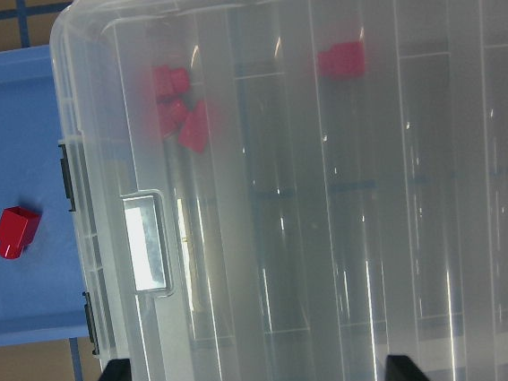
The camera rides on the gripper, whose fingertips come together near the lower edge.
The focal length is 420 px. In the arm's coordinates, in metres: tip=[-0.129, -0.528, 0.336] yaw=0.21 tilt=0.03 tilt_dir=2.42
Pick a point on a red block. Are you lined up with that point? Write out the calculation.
Red block: pixel (17, 228)
Going straight down, the gripper lands at: (241, 241)
Error right in the image ≈ -0.253 m
Error up in the image ≈ 0.023 m
Image right, in the arm's axes = (cos(yaw), sin(yaw)) = (cos(0.21), sin(0.21)) = (0.978, 0.208)
Image up, in the arm's axes = (-sin(yaw), cos(yaw)) = (-0.208, 0.978)
Move = error right · image right + error up · image up = -0.253 · (0.978, 0.208) + 0.023 · (-0.208, 0.978) = (-0.252, -0.030) m
Goal = tip + move = (-0.129, -0.528) + (-0.252, -0.030) = (-0.381, -0.558) m
Length of the move = √((-0.252)² + (-0.030)²) = 0.254 m
Lined up (within 0.02 m)? 0.254 ≥ 0.02, so no
